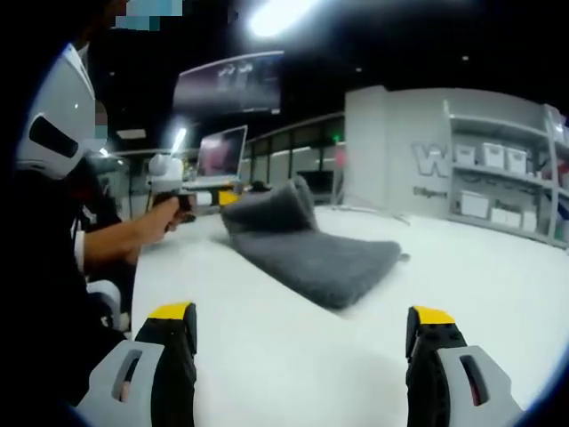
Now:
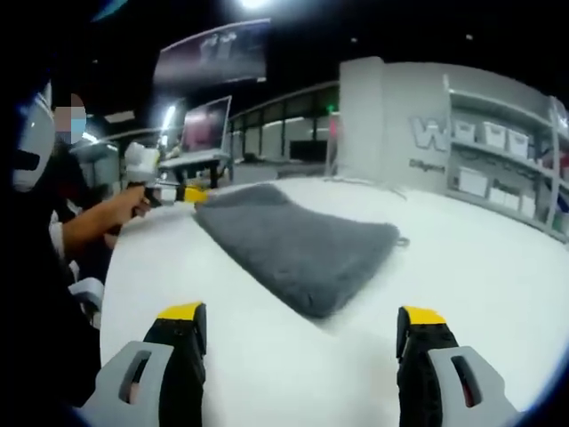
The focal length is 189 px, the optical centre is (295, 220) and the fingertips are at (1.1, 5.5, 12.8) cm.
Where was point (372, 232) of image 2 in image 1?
[377, 248]
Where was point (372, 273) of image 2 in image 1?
[377, 280]
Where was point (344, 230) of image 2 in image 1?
[351, 245]
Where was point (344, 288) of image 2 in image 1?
[356, 288]
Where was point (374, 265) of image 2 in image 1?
[379, 275]
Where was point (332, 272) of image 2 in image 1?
[345, 276]
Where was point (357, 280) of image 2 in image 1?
[366, 283]
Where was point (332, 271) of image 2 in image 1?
[345, 276]
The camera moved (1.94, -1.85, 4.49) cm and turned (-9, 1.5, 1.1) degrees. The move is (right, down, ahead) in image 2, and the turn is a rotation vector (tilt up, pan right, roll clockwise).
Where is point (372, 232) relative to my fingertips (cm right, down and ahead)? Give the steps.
Match in image 1: (377, 248)
Lens distortion: too large to triangulate
Estimated depth: about 24.5 cm
Right of the camera: about 10.6 cm
Down from the camera: about 1.7 cm
Offset = (right, down, depth) - fingertips = (10.6, 1.7, 24.5) - (1.1, 5.5, 12.8) = (9.5, -3.8, 11.7) cm
Between the fingers? no
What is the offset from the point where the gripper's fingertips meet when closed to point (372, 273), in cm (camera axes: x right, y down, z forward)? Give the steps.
Match in image 1: (377, 280)
Lens distortion: small
Corrected for the turn = (377, 280) rotated by (9, -1.5, -1.1) degrees = (369, 247)
Shift in y = 247 - 273 = -26 px
Pixels from centre = 247 - 220 = 27 px
Depth = (focal length * move down - pixels from centre * move ahead) / shift = (189 * (-1.85) - 27 * 4.49) / (-26) = (-349.65 - 121.23) / (-26) = -470.88 / (-26) = 18.1 cm
Right of the camera: about 8.0 cm
Down from the camera: about 5.6 cm
Offset = (right, down, depth) - fingertips = (8.0, 5.6, 18.1) - (1.1, 5.5, 12.8) = (6.9, 0.1, 5.3) cm
Between the fingers? no
